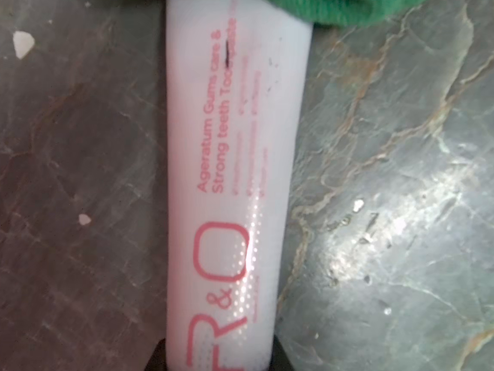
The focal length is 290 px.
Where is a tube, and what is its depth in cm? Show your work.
Location: (235, 42)
Endpoints: (169, 218), (285, 218)
Size in the image = 285 − 169 = 116 px
Real size ≈ 3.2 cm
Depth = focal length × real size ÷ size in the image = 290 × 3.2 ÷ 116 = 8.0 cm
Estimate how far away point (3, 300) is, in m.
0.114
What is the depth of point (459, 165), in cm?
9.0
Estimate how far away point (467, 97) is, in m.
0.088
